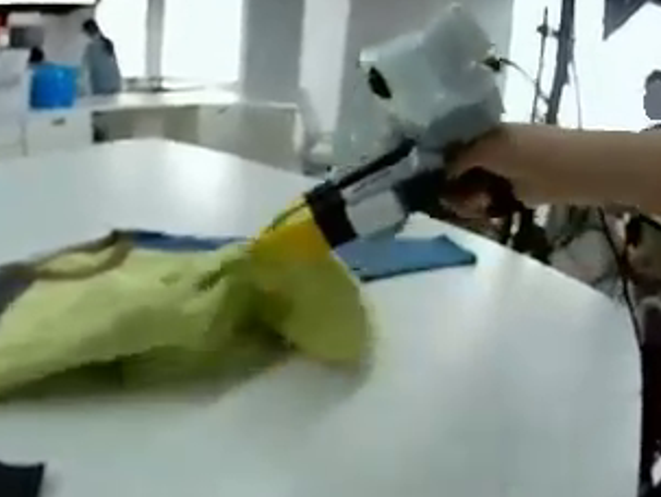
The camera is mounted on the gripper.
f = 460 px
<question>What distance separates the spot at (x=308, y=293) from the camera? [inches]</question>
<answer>12.6 in</answer>
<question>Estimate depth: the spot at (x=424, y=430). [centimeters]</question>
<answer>27.6 cm</answer>
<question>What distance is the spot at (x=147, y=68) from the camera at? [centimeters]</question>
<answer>534.0 cm</answer>
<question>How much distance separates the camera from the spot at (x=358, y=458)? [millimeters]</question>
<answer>243 mm</answer>
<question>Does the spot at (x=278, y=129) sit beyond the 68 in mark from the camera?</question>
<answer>yes</answer>
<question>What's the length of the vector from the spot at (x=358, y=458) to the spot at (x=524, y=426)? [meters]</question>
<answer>0.140 m</answer>
